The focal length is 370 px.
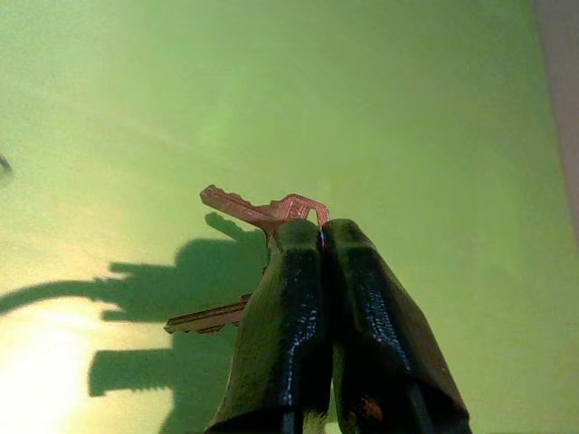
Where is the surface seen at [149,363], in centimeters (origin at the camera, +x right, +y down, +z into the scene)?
(-4.8, 5.2, 12.7)

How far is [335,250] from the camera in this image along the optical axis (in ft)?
0.26

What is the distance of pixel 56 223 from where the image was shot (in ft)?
0.42

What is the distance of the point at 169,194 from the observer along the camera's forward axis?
14.9 cm

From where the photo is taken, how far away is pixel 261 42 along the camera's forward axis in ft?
0.64

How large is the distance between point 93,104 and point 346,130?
12.3 centimetres

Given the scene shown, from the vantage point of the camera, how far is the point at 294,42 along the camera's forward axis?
0.675ft

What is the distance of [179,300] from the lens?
0.14 metres

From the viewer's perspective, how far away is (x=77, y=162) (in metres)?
0.14

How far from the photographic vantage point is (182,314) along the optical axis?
0.14 metres

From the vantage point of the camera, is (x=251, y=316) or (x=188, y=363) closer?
(x=251, y=316)

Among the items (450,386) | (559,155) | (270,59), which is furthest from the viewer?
(559,155)

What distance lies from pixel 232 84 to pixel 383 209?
0.10 metres

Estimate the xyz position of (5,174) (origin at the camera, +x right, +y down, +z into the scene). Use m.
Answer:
(-0.099, -0.014, 0.128)

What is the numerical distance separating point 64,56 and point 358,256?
0.15 m

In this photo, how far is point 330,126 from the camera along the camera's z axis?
0.645ft

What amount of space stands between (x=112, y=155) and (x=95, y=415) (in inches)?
3.67

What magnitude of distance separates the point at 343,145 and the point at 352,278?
0.451ft

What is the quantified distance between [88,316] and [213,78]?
0.12 meters

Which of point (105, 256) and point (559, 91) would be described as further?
point (559, 91)

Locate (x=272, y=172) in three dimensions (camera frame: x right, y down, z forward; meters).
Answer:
(-0.007, -0.020, 0.172)

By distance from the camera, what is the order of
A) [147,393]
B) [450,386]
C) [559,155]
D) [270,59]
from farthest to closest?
1. [559,155]
2. [270,59]
3. [147,393]
4. [450,386]

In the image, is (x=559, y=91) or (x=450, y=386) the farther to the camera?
(x=559, y=91)
